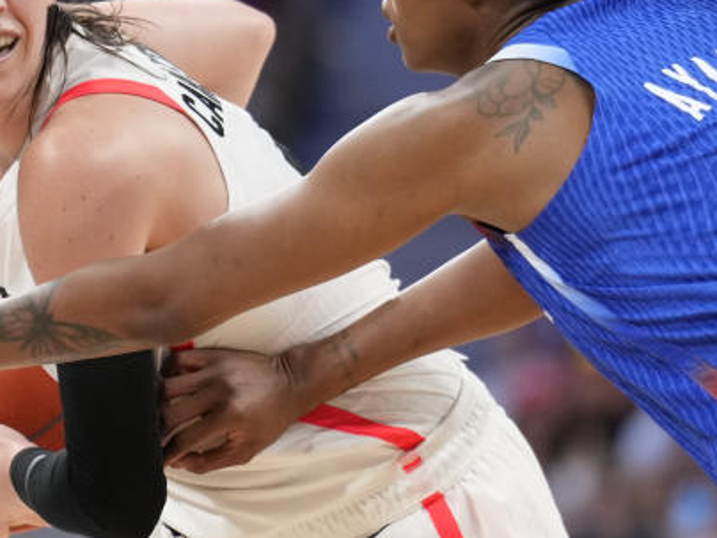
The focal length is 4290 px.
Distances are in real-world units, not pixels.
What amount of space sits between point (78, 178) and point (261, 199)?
1.13 ft

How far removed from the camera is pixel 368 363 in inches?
263

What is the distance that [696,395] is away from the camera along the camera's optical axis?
5424 millimetres

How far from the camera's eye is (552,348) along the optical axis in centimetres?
1803

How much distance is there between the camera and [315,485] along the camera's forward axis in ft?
22.1

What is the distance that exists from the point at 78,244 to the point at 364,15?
17.5 m

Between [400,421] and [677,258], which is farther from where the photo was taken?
[400,421]

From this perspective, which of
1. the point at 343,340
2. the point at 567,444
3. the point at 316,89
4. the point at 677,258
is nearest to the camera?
the point at 677,258

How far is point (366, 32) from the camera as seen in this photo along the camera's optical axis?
23454 millimetres

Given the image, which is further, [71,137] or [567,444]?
[567,444]

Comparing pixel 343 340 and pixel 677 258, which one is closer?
pixel 677 258

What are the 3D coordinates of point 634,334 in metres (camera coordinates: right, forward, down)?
(0.35, 5.44, 0.08)

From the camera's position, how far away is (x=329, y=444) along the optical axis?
673 cm

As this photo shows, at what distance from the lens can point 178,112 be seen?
6392 mm

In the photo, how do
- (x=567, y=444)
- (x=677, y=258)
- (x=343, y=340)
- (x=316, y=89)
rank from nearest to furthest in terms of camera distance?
1. (x=677, y=258)
2. (x=343, y=340)
3. (x=567, y=444)
4. (x=316, y=89)

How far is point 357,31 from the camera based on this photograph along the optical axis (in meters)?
23.4

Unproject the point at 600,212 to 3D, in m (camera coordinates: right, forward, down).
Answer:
(0.30, 5.37, -0.07)

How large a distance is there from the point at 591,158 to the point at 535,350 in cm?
1280

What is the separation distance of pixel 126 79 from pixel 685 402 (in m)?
1.29

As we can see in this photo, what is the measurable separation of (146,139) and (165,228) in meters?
0.14

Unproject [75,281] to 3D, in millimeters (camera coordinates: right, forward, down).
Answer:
(-371, 5631, 16)

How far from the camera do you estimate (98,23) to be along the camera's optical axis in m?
6.89

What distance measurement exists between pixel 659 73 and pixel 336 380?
1.31 meters
